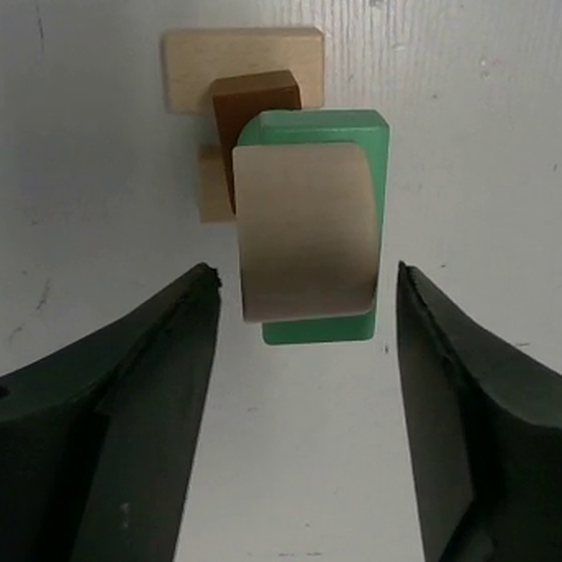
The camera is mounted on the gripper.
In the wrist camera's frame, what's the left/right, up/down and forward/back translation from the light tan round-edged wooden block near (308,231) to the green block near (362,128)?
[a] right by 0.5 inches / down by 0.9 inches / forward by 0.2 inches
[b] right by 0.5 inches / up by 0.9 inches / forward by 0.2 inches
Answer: b
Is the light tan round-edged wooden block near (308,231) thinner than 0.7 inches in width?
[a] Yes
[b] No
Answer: b
